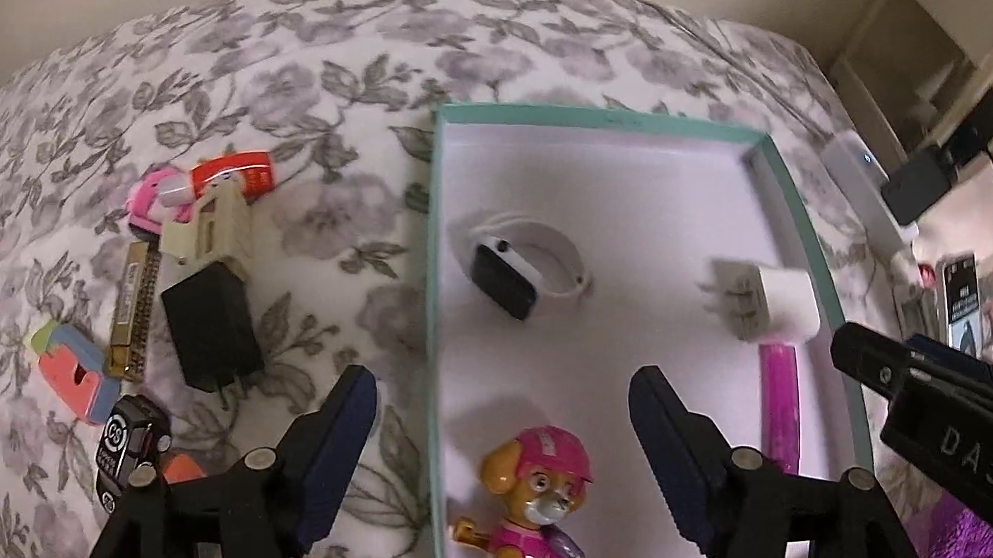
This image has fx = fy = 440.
To carry the smartwatch over to the black adapter, should the arm head toward the left side of the frame? yes
Cropping away the half of the image with the black adapter, which half would be kept, left or right? right
With x counting up from the image's left edge, would assigning the gold strip's x to the smartwatch by mistake give an x that is too small or too large? too small
